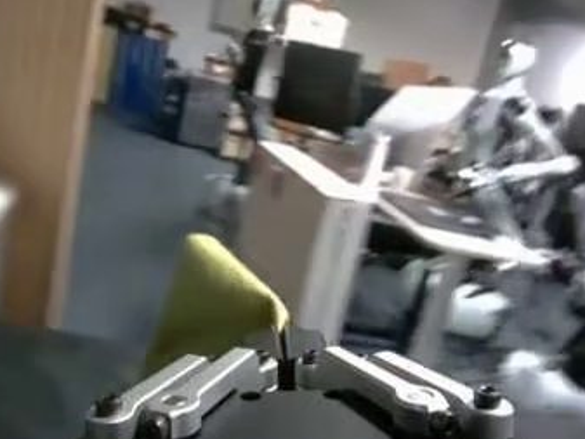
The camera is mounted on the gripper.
Of pixel (469, 184) and pixel (9, 37), is the latter farther from the camera? True or false?
False
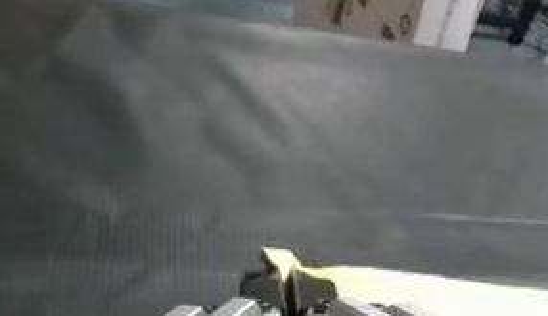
Of pixel (412, 175) and pixel (207, 270), is the latter farther from the camera? True or false?
False
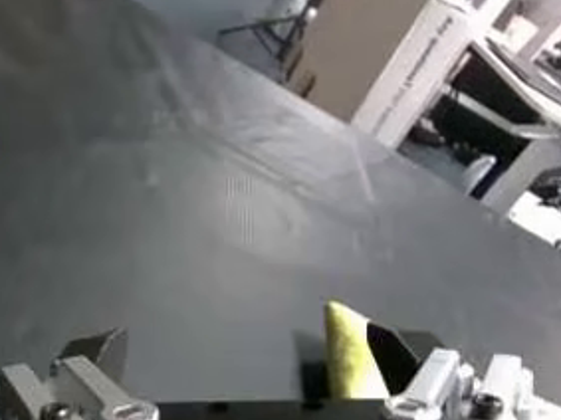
Of pixel (125, 60) and pixel (50, 254), is the latter farther from the camera? True or false?
False
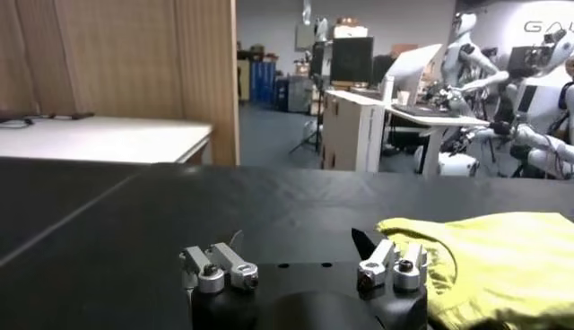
Of pixel (360, 16) and pixel (181, 140), is the latter farther from the camera? True or false?
False
